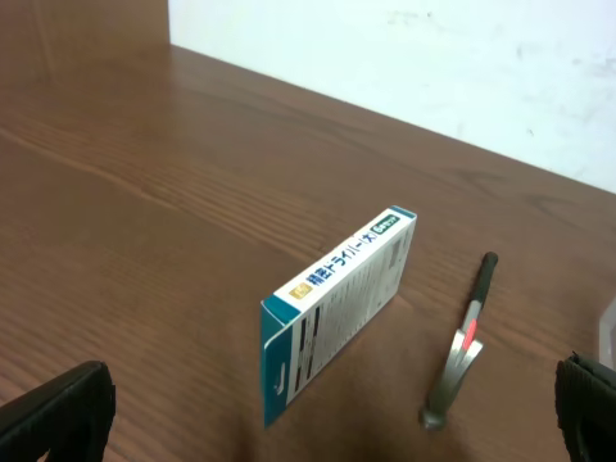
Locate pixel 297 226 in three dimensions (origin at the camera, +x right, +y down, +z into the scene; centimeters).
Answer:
(-0.9, -0.4, 38.6)

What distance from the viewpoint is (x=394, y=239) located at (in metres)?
0.27

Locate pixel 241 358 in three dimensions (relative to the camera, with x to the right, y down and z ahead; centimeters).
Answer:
(-4.2, 8.3, 27.4)

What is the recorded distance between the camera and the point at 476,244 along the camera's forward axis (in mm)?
399

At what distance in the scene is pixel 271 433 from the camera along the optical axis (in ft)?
0.78

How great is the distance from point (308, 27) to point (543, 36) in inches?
12.34

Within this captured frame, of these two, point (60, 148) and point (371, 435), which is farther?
point (60, 148)

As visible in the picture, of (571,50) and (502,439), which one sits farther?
(571,50)

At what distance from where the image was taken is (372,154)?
0.51 meters

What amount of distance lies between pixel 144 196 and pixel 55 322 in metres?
0.14

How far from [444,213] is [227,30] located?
0.46 meters

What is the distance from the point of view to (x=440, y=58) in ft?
1.77

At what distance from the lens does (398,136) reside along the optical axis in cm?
56.6

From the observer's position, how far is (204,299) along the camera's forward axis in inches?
12.15

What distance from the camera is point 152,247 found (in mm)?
344

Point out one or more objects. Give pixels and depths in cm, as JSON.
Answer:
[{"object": "small hammer", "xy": [462, 347], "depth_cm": 25.4}]

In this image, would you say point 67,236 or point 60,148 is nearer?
point 67,236

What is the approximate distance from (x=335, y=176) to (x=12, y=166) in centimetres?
30.4
